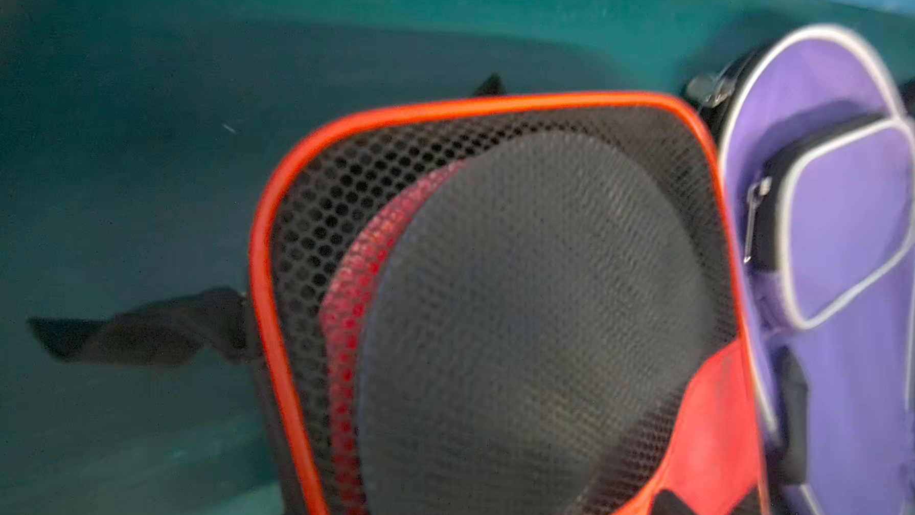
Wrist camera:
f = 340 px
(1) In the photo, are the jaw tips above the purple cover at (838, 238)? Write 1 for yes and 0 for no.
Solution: 0.
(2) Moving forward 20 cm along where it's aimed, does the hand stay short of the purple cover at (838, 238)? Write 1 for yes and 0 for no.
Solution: 0
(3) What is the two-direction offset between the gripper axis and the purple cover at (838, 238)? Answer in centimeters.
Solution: Go 18.2 cm to the right and 3.5 cm up.
